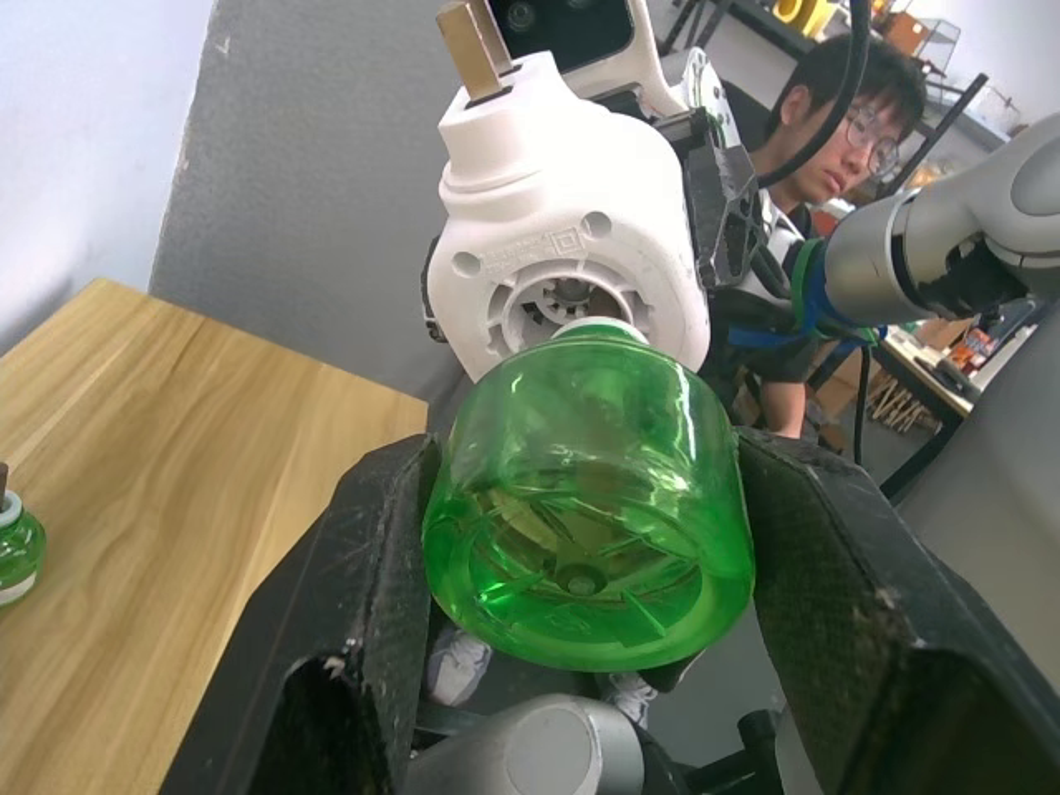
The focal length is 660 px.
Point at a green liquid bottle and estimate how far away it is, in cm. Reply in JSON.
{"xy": [587, 537], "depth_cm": 8.4}
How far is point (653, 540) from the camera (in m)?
0.081
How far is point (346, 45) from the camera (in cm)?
61.1
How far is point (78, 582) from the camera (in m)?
0.325
